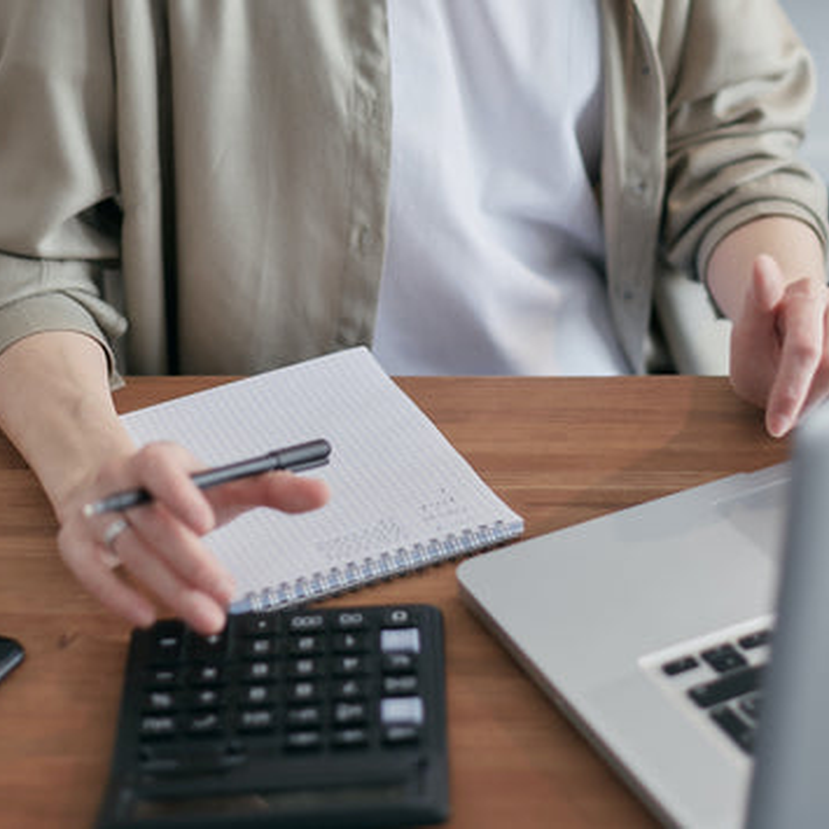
[INFO] estimated depth of the spiral notepad (centimeters): 112.8
[INFO] depth of the spot at (664, 258) (centimeters): 148.0
[INFO] the black pen depth estimate (centimeters): 100.8
[INFO] the spot at (45, 325) camera distance (centimeters): 120.9
